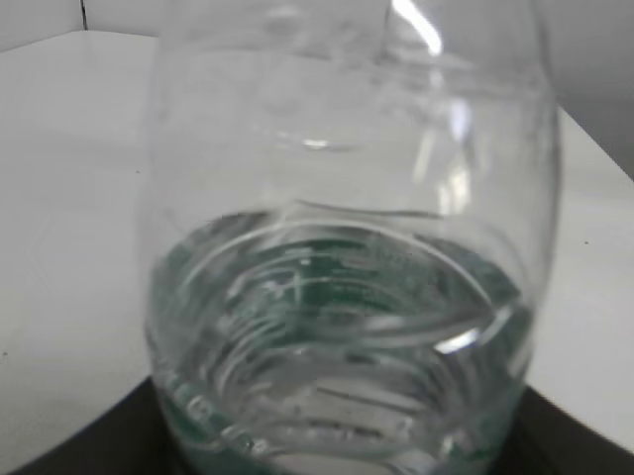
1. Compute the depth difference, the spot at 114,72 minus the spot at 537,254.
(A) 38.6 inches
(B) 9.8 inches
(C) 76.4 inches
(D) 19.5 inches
(B)
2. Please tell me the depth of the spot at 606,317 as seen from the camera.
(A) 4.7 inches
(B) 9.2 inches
(B)
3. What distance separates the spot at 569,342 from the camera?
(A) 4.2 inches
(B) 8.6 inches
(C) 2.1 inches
(B)
